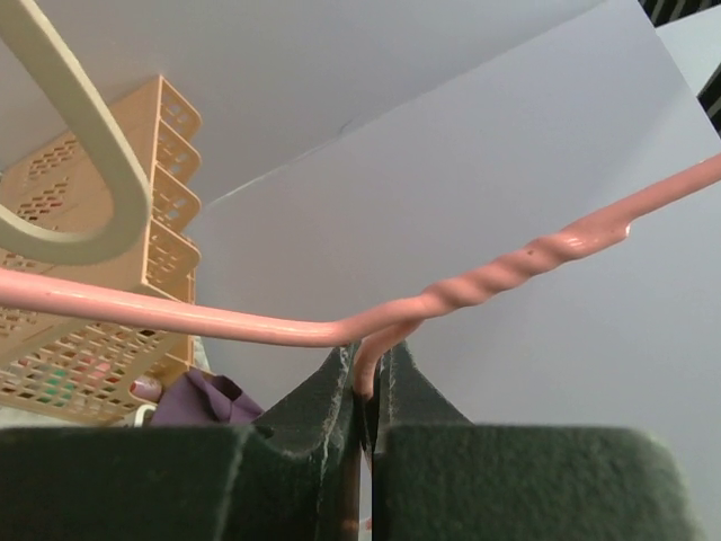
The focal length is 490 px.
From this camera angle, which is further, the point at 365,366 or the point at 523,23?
the point at 523,23

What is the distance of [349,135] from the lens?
0.921 meters

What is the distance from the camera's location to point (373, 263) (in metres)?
0.881

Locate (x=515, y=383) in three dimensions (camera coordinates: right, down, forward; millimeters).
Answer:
(245, 179, 749)

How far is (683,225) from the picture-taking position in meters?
0.678

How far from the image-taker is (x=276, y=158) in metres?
0.930

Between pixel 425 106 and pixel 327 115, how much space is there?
17.7 cm

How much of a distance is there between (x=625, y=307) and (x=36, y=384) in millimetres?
770

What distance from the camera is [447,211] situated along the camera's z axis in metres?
0.838

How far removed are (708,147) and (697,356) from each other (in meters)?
0.314

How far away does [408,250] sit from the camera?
858 mm

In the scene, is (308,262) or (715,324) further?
(308,262)

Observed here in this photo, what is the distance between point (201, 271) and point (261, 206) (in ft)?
0.607

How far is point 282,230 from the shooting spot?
37.63 inches

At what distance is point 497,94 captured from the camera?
82.4cm

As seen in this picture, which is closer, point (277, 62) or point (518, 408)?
point (277, 62)

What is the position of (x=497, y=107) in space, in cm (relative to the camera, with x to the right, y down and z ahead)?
(23.6, -27.9, 82.2)
